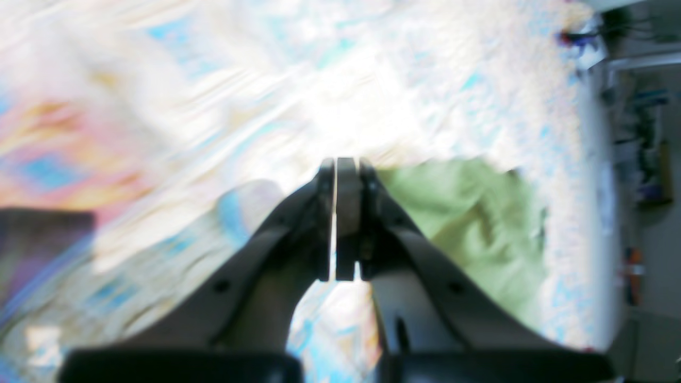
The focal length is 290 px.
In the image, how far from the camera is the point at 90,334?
103 millimetres

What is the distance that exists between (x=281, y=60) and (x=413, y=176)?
0.133m

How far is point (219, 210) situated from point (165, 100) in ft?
0.178

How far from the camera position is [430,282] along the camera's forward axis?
0.212 ft

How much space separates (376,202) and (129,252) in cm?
10.0

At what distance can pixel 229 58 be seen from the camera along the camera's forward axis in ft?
0.486

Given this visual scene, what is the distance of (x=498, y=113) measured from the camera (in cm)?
38.1

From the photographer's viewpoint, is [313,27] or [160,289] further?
[313,27]

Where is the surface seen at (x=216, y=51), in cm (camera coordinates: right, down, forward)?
(-6.5, -7.1, 14.4)

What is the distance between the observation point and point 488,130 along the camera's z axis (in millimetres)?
353

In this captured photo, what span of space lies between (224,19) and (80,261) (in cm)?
12.8

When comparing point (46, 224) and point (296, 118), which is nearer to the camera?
point (46, 224)

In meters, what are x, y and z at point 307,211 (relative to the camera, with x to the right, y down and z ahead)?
(-0.012, 0.005, 0.090)

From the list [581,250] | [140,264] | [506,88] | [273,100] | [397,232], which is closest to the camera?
[397,232]

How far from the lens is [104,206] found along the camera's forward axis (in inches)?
4.33

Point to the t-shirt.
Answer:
[468,224]

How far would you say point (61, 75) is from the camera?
105 mm

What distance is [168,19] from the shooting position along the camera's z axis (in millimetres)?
131
